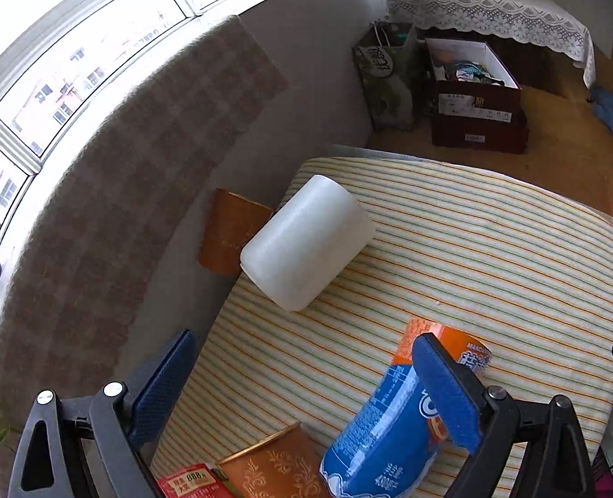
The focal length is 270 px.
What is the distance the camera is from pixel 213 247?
0.899 feet

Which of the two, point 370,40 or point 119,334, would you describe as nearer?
point 119,334

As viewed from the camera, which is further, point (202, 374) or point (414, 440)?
point (202, 374)

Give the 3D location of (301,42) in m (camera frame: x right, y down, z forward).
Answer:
(-0.006, -0.314, 0.331)

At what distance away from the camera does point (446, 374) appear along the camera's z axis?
7.7 cm

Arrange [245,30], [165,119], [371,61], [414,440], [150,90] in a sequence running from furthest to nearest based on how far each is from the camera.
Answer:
1. [371,61]
2. [245,30]
3. [165,119]
4. [150,90]
5. [414,440]

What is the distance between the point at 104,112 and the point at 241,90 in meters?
0.152

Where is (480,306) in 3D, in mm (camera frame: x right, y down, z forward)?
(140, 45, 184)

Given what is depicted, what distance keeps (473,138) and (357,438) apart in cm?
62.4

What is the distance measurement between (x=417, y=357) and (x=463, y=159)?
586mm

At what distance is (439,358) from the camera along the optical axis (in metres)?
0.085

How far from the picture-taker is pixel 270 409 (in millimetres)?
202

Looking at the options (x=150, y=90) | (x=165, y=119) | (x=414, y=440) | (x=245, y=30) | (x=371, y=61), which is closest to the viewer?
(x=414, y=440)

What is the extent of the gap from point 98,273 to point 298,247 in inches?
6.81

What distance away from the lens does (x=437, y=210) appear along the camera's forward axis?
23.7 centimetres

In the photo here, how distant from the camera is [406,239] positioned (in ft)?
0.771

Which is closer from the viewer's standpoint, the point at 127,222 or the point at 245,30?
the point at 127,222

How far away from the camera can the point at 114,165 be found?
0.582 feet

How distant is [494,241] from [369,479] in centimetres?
21.0

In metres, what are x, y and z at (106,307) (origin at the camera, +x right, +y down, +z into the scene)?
(-0.179, 0.051, 0.194)

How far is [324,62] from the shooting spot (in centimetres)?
39.6

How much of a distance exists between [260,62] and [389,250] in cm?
26.2

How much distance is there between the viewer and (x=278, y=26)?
28.1 cm
